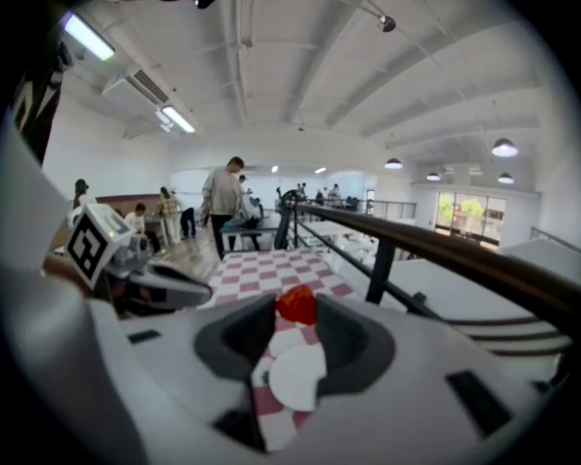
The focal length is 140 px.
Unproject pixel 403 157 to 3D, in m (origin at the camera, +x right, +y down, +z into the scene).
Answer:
(4.804, -3.170, 4.675)

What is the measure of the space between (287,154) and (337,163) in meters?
1.790

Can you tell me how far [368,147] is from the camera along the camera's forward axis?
4.406 meters

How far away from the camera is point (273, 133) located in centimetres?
388.2

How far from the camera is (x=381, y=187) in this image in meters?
5.088

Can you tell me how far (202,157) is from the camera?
12.172 feet

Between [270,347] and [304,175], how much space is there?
6.201 meters

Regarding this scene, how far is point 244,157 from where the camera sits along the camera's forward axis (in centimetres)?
398.6

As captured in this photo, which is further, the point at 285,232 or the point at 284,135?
the point at 284,135

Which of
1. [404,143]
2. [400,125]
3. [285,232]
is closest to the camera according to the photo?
[285,232]

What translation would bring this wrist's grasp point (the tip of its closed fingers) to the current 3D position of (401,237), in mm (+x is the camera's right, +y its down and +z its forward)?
(326, -27, 240)

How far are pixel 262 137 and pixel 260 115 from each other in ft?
2.283

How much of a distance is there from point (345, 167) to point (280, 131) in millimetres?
2645

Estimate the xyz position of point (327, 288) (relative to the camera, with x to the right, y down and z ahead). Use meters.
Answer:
(0.130, 0.241, 0.518)

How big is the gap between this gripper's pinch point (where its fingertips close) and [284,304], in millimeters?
11

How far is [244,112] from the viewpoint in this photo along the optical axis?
272.5 cm

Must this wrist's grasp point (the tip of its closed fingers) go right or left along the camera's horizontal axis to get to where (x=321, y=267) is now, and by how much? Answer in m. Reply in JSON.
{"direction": "right", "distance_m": 0.146}

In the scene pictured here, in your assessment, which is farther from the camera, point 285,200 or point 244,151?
point 244,151

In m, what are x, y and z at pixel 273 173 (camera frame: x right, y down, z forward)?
(-0.924, -2.374, 5.579)

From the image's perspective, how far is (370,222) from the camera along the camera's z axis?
1.563ft

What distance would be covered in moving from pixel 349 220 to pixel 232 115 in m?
4.535

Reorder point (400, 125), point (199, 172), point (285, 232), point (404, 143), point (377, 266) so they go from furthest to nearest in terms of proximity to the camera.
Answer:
point (199, 172), point (404, 143), point (400, 125), point (285, 232), point (377, 266)

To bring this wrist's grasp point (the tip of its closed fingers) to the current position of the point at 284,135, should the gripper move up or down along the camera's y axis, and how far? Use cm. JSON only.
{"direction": "up", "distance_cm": 311.4}

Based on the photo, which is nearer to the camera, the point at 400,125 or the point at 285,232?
the point at 285,232

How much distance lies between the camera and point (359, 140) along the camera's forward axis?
4.281 m

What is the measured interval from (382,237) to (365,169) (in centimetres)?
544.3

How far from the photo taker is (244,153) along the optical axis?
3.938 meters
